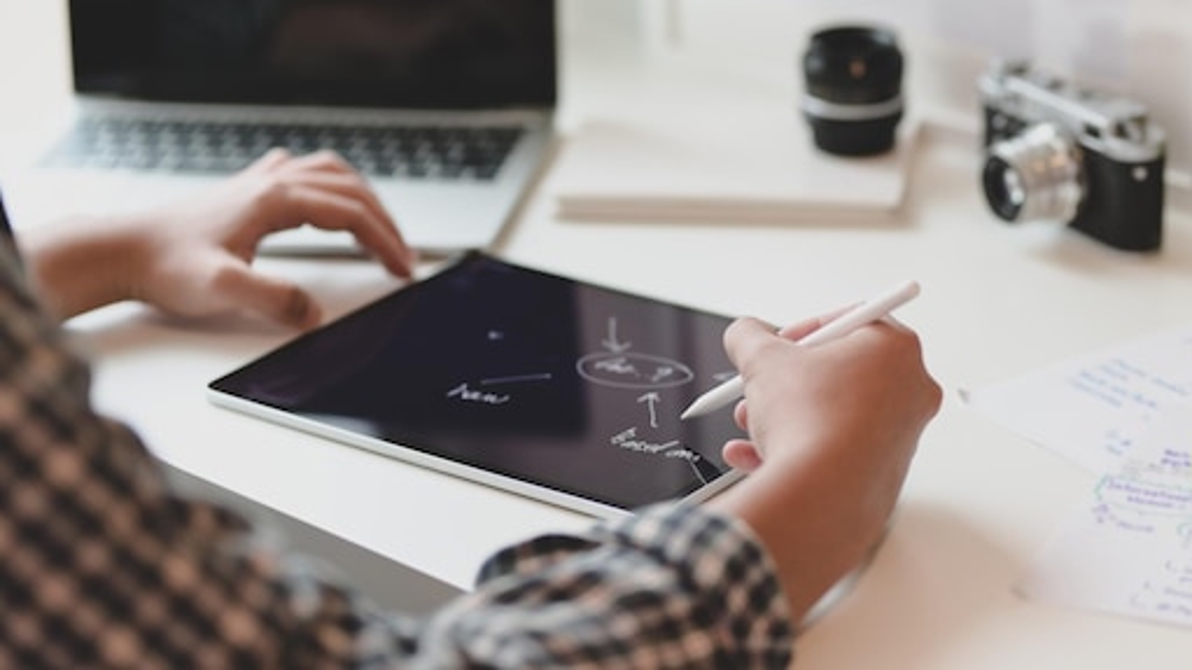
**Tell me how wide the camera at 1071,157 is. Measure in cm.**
12.9 cm

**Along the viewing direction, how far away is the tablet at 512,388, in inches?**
64.3 in

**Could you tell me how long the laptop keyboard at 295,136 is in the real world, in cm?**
28.6 cm

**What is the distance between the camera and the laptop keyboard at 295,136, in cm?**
195.6 cm

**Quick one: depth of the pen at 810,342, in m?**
1.535 m

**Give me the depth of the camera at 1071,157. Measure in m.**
1.790 m

